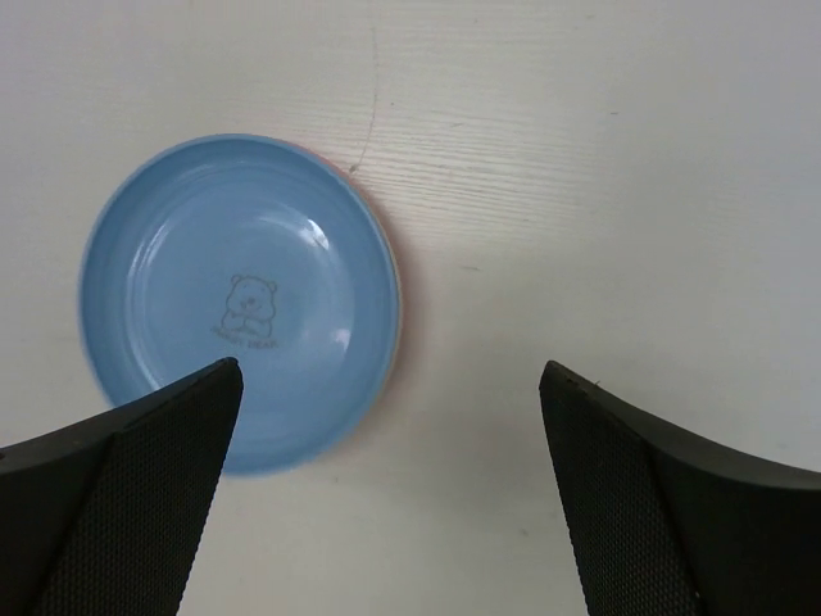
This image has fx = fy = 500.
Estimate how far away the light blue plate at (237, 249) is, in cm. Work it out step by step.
True size ≈ 20.5 cm
Edges: (103, 213), (383, 380)
Size in pixels = √((383 - 103)² + (380 - 213)²) = 326 px
Depth = focal length · true size / size in pixels = 500 · 20.5 / 326 = 31.4 cm
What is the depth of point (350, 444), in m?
0.340
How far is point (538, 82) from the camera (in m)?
0.304
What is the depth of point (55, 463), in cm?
7.3
